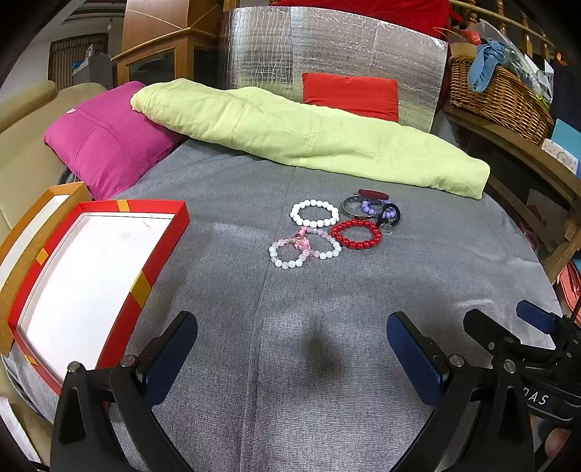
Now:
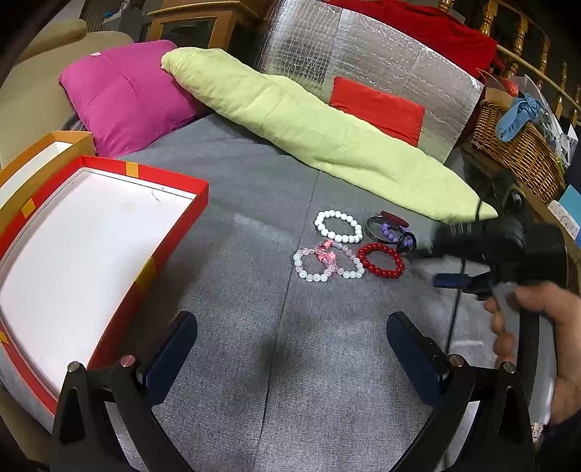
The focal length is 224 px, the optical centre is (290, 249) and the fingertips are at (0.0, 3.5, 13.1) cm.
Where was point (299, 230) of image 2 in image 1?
[275, 225]
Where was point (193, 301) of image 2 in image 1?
[180, 302]
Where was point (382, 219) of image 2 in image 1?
[360, 197]
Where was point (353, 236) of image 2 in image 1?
[329, 219]
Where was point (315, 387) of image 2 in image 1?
[294, 365]
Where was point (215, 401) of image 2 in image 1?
[202, 383]
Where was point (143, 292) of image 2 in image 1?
[140, 300]
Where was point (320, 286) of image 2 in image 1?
[296, 271]
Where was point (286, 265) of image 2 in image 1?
[263, 258]
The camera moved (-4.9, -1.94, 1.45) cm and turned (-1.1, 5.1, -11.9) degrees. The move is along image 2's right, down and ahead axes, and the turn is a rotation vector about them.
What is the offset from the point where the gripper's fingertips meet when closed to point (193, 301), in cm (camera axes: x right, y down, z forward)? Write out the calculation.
Same point in image 1: (180, 302)
Lens distortion: too large to triangulate
Estimated depth ≈ 16.6 cm
Right of the camera ≈ -7.9 cm
Down from the camera ≈ 4.2 cm
From the fingertips = (right, down, depth) - fingertips = (-7.9, 4.2, 16.6) - (0.0, 3.5, 13.1) = (-7.9, 0.7, 3.5) cm
Between the fingers? no
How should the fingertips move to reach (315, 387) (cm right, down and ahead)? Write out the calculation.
Same point in image 1: (294, 365)
Lens distortion: too large to triangulate
Estimated depth ≈ 14.5 cm
Right of the camera ≈ 1.9 cm
Down from the camera ≈ 10.5 cm
From the fingertips = (right, down, depth) - fingertips = (1.9, 10.5, 14.5) - (0.0, 3.5, 13.1) = (1.9, 7.0, 1.4) cm
Between the fingers? no
